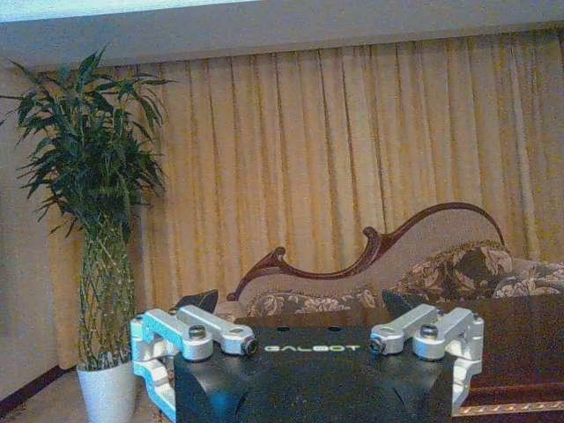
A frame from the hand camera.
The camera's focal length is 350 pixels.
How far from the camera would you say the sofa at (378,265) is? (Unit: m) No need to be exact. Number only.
2.1

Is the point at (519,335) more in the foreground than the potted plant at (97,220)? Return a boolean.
True

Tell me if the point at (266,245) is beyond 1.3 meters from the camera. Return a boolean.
True

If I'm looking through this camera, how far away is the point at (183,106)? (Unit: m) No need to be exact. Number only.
2.7

